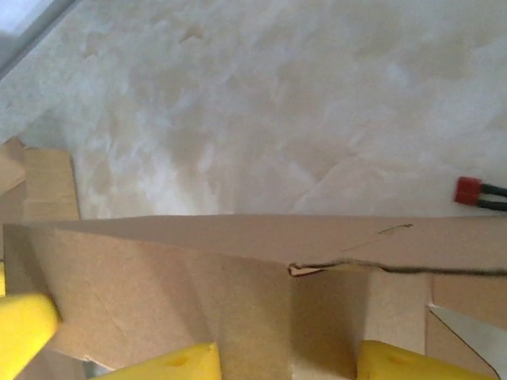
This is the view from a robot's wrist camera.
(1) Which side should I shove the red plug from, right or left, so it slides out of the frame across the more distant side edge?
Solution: right
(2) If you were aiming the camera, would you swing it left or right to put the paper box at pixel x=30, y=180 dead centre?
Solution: left
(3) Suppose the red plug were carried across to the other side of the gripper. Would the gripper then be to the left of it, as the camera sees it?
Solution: no
